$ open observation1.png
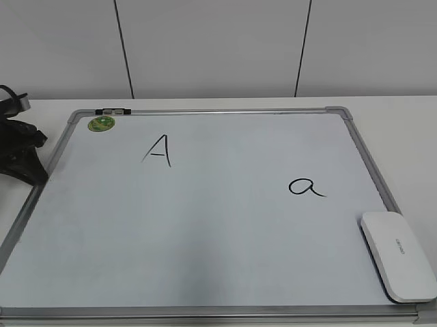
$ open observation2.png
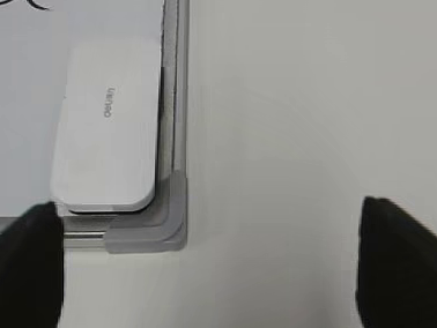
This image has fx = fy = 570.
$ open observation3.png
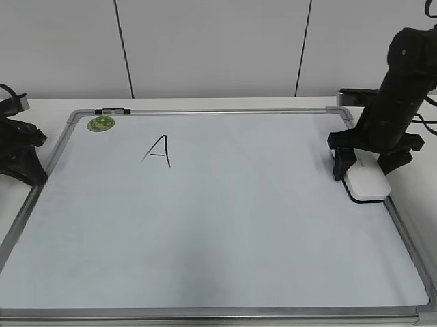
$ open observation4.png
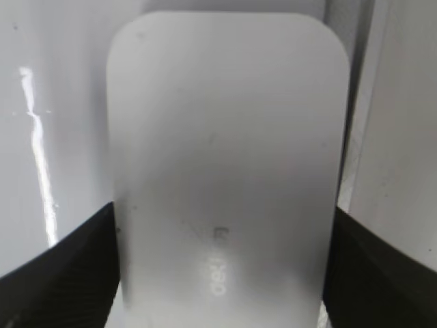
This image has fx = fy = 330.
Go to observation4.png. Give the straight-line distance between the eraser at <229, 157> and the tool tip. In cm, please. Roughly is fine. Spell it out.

Four centimetres.

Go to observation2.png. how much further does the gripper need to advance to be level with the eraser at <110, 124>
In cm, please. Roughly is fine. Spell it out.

Twenty-four centimetres.

